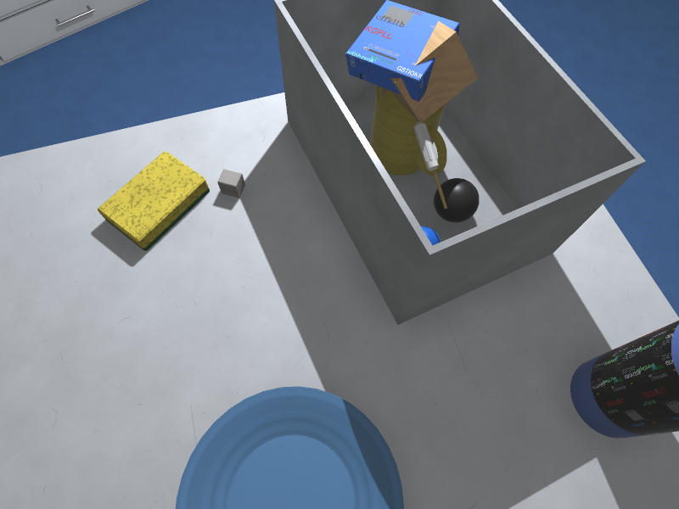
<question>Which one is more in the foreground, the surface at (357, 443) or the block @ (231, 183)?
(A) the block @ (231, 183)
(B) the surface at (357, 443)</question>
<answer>B</answer>
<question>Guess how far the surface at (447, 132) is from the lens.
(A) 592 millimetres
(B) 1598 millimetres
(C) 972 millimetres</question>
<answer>A</answer>
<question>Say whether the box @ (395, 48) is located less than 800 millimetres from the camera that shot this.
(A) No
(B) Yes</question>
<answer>B</answer>
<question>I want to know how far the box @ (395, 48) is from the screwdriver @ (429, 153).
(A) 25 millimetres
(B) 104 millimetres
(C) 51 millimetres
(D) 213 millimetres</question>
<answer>B</answer>
